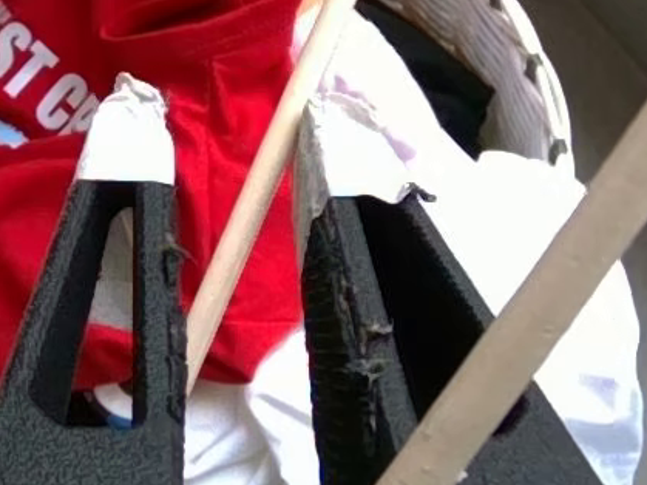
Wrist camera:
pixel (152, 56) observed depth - 392mm
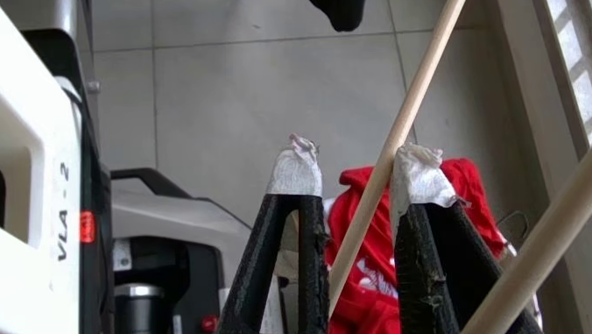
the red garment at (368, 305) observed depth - 830mm
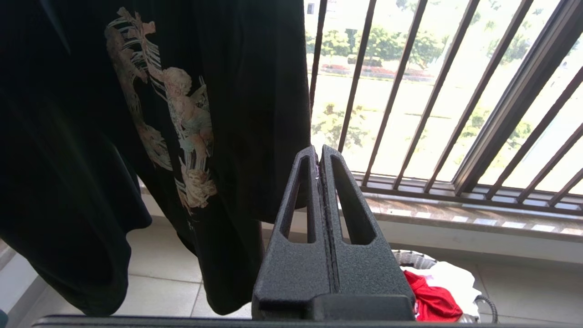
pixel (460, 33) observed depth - 811mm
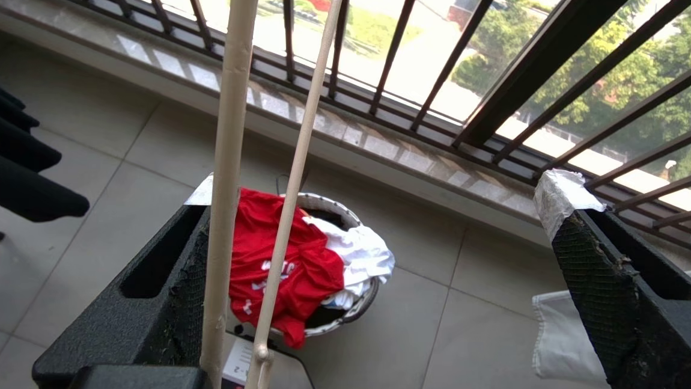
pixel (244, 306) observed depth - 911mm
